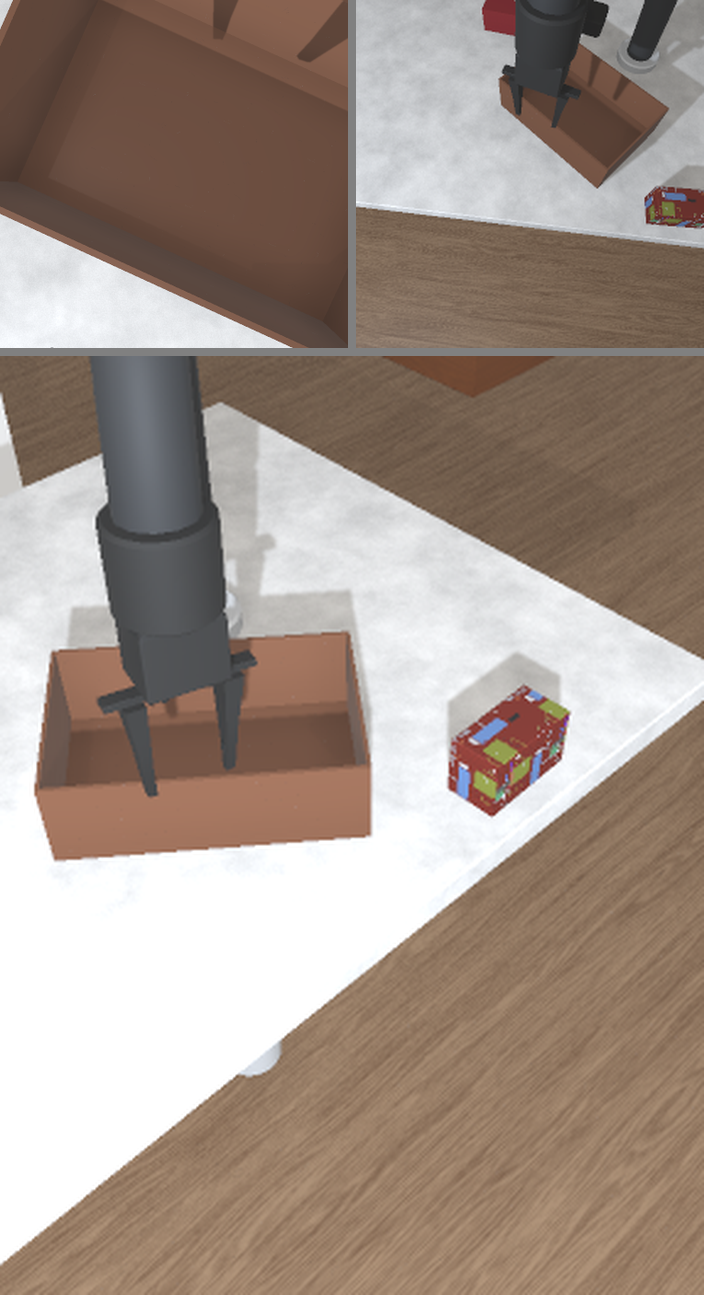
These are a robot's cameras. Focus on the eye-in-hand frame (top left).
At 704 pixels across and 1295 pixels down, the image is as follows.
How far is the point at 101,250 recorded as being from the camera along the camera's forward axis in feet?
0.550

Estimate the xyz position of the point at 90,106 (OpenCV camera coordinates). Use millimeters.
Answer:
(-62, -50, 244)

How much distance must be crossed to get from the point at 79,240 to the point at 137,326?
4.36 inches

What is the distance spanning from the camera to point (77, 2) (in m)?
0.221

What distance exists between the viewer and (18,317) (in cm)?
24.2

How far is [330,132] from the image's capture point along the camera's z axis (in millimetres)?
240

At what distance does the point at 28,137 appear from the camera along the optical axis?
0.232m

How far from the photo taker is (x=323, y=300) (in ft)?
0.772

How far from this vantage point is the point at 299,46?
0.719 ft

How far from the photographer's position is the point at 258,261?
9.34 inches

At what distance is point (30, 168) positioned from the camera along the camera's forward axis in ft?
0.797

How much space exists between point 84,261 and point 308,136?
193 mm

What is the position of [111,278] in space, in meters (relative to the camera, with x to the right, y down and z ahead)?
(-0.047, 0.080, 0.242)

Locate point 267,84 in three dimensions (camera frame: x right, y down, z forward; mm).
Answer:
(69, -66, 242)
